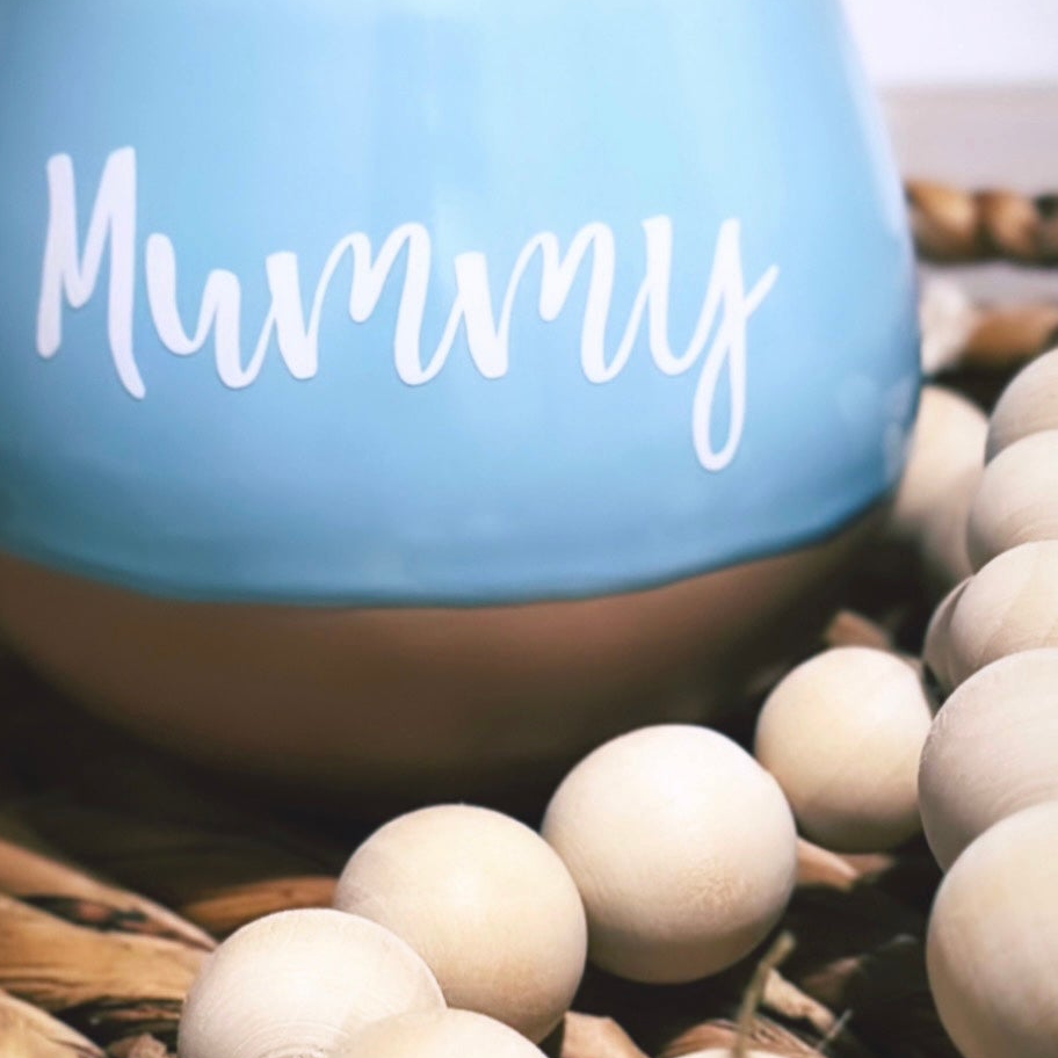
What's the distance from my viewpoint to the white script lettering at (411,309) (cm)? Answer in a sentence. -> Judging by eye, the white script lettering at (411,309) is 36.7 cm from the camera.
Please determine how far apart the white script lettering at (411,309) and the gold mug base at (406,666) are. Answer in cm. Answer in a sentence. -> The Euclidean distance from the white script lettering at (411,309) to the gold mug base at (406,666) measures 3.8 cm.
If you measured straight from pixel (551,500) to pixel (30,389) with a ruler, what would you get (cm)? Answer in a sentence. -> A straight line from pixel (551,500) to pixel (30,389) would be 5.6 cm long.
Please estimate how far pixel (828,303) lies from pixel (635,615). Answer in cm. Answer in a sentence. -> The distance from pixel (828,303) to pixel (635,615) is 4.0 cm.
